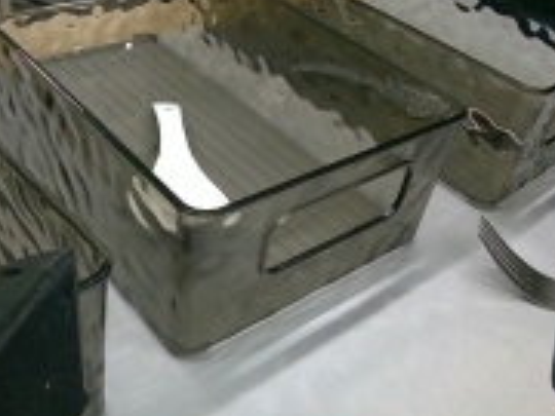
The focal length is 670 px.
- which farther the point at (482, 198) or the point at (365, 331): The point at (482, 198)
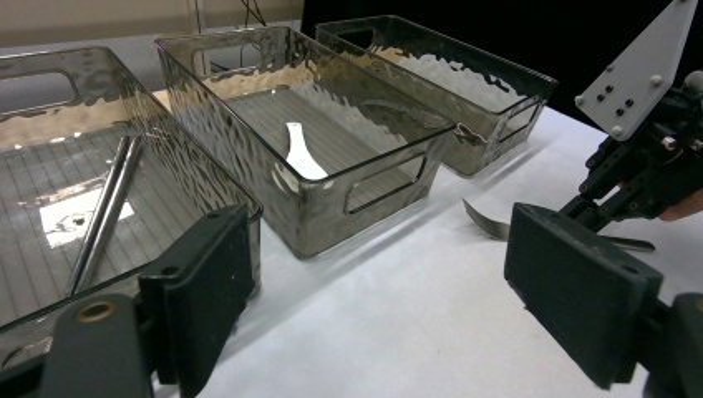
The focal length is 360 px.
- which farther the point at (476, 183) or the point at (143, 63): The point at (143, 63)
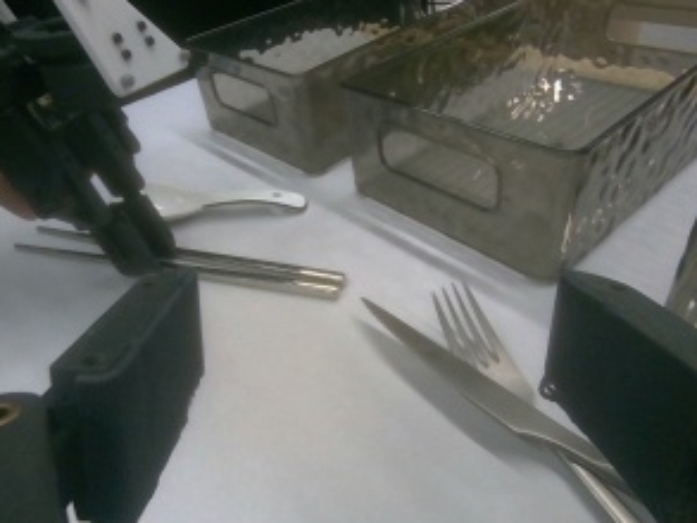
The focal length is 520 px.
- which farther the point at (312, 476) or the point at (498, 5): The point at (498, 5)
